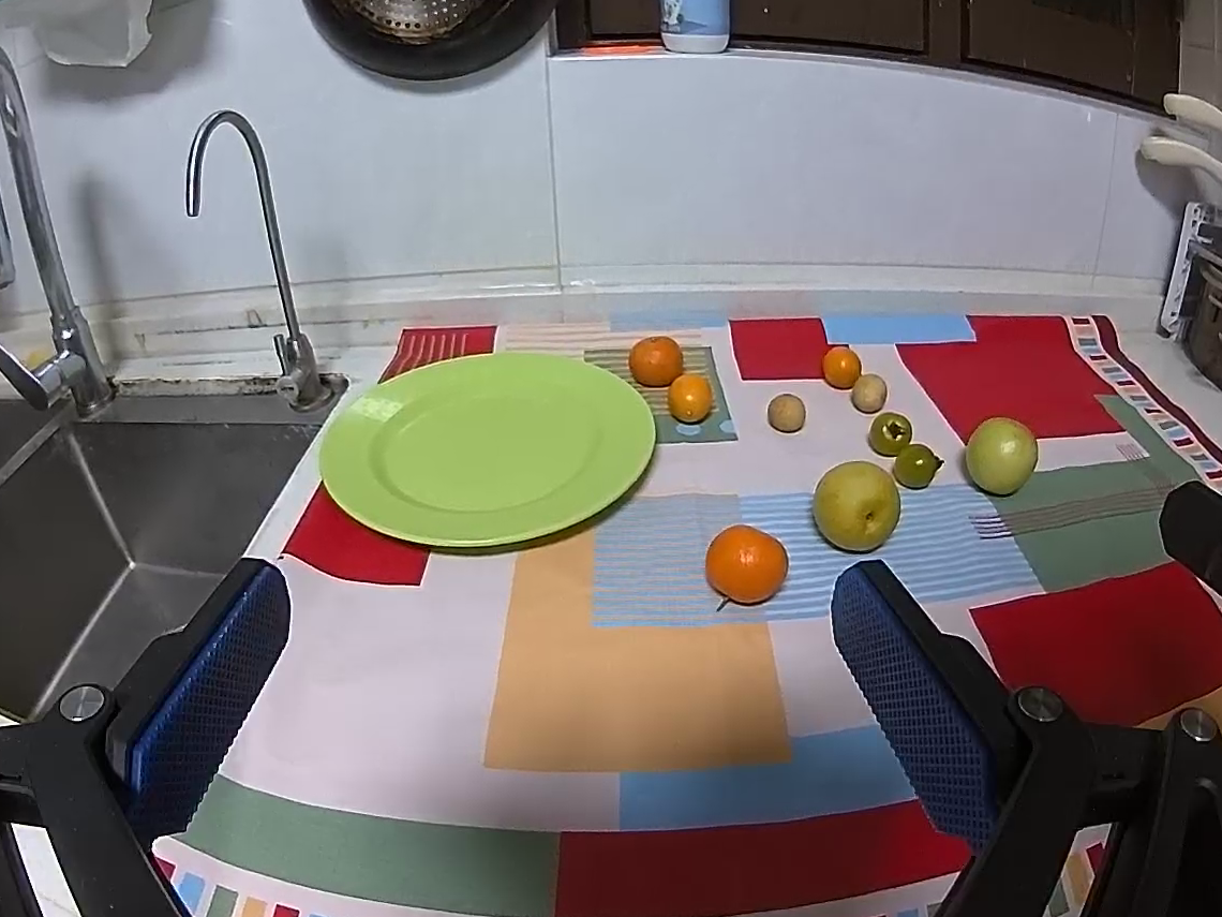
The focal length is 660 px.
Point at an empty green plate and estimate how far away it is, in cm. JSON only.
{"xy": [489, 448], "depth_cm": 43.8}
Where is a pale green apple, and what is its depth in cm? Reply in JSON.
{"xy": [1000, 456], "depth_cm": 34.1}
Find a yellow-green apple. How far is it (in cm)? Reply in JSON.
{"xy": [855, 504], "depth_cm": 31.5}
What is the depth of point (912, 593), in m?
0.297
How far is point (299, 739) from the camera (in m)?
0.242
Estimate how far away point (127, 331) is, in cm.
62.4
